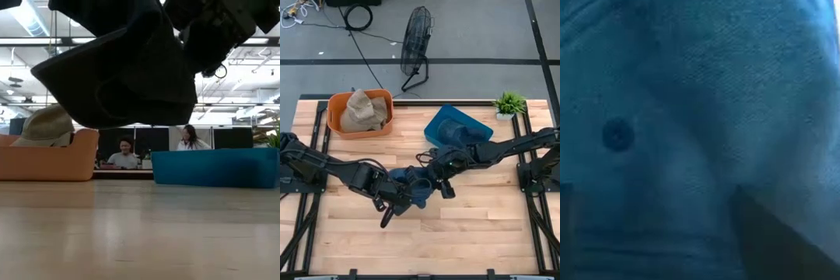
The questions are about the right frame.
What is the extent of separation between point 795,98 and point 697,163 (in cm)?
2.9

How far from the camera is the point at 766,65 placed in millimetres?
104

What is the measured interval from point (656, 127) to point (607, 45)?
0.082 ft

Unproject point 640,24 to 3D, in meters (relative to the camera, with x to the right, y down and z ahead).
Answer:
(-0.015, -0.029, 0.101)

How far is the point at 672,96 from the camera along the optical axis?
107mm

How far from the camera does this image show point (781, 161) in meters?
0.109

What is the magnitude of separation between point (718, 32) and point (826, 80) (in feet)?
0.096

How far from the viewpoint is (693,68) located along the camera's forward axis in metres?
0.103

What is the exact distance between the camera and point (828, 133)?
10.9 cm

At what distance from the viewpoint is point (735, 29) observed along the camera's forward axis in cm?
10.1

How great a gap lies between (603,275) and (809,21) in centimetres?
8.5

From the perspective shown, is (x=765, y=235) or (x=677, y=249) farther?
(x=677, y=249)

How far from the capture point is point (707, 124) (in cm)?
10.8

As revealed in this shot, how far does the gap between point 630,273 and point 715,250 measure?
24 millimetres

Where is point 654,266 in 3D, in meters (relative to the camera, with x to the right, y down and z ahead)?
(-0.013, 0.035, 0.113)

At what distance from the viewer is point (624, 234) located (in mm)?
112

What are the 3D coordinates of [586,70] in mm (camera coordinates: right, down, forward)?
(-29, -18, 102)

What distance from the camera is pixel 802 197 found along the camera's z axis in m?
0.109
